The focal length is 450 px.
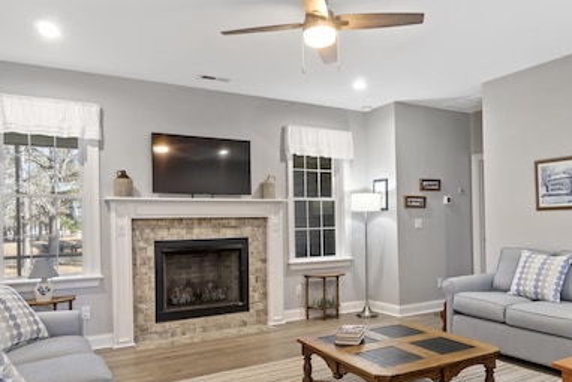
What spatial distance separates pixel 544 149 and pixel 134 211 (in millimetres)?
4122

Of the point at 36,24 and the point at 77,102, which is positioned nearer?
the point at 36,24

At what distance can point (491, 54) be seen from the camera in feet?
13.4

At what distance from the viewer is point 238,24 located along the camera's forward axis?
3.51 meters

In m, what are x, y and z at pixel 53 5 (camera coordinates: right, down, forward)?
(-1.56, -1.24, 3.23)

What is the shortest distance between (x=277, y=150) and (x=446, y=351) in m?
3.41

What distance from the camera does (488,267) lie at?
4825mm

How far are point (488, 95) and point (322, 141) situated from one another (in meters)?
2.01

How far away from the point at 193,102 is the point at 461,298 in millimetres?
3458

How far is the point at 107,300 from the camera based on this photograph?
4.52 metres

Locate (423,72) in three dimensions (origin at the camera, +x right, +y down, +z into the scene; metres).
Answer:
(1.39, -1.18, 4.56)

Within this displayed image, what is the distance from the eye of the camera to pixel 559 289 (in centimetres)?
364

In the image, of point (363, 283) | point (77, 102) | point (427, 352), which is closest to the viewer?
point (427, 352)

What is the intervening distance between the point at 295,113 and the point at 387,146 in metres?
1.25

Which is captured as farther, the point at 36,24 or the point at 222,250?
the point at 222,250

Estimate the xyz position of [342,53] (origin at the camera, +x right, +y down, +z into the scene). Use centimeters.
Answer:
(51, -121, 407)

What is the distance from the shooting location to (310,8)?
2.65 m

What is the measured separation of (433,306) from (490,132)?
236cm

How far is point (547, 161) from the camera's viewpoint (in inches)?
167

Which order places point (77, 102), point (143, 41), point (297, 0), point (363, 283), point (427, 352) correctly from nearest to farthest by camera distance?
point (427, 352), point (297, 0), point (143, 41), point (77, 102), point (363, 283)

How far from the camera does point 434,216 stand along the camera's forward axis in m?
5.87

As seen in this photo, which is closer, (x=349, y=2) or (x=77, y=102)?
(x=349, y=2)

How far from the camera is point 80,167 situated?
15.0 feet
